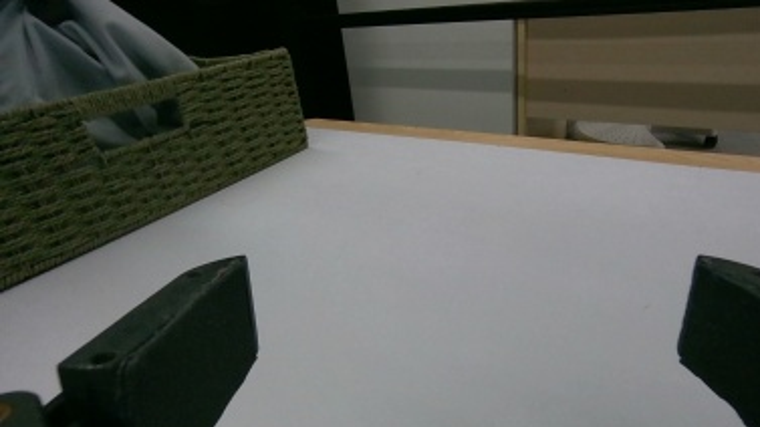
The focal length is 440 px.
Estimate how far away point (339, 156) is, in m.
0.521
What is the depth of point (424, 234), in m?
0.344
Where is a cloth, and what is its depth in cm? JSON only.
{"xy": [95, 53], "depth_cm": 37.7}
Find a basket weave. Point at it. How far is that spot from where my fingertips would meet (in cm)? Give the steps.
Where the fingertips would meet: pixel (461, 267), depth ≈ 11.2 cm
Basket weave: pixel (83, 194), depth ≈ 36.3 cm
Forward = object depth − fingertip depth = 36.3 − 11.2 = 25.1 cm
Right of the fingertips ≈ -29.5 cm
Down from the fingertips ≈ -4.6 cm
Total distance = √(forward² + right² + down²) = √(25.1² + (-29.5)² + (-4.6)²) = 39.0 cm
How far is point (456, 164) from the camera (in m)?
0.463
